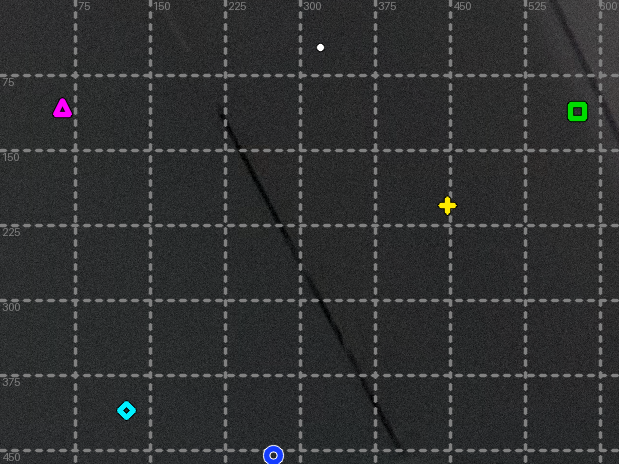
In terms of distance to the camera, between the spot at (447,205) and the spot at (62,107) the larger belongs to the spot at (62,107).
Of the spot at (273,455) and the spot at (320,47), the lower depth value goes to the spot at (320,47).
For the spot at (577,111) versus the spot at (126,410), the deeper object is the spot at (126,410).
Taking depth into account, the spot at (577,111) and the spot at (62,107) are 45 centimetres apart.
